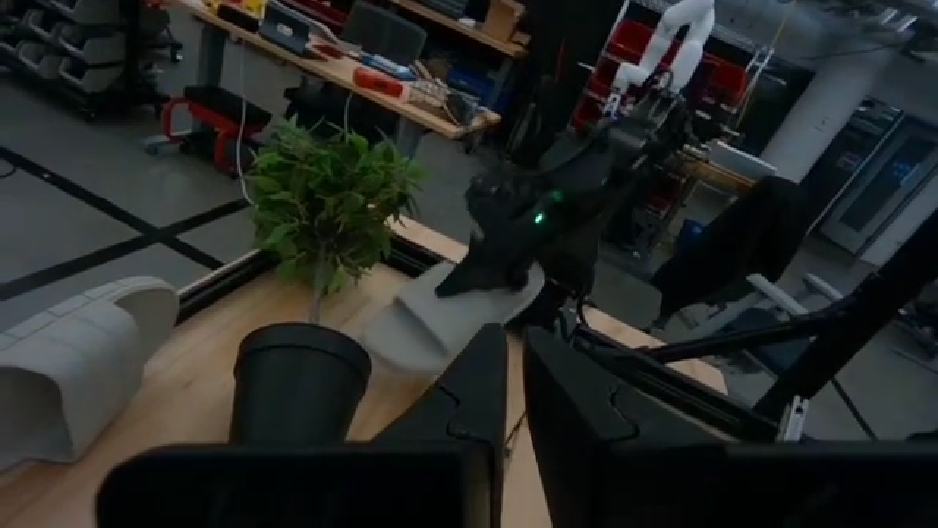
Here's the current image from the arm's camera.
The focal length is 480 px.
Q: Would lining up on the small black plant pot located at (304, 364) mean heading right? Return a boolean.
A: False
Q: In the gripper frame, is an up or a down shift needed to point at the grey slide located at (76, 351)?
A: Down.
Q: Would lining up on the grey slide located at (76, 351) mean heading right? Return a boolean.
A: False
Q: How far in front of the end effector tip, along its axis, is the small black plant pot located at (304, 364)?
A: Roughly 23.8cm.
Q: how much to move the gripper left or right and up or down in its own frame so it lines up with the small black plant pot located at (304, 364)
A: Left by 14.8cm, then down by 15.0cm.
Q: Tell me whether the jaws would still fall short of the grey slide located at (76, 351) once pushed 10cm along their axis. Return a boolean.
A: True
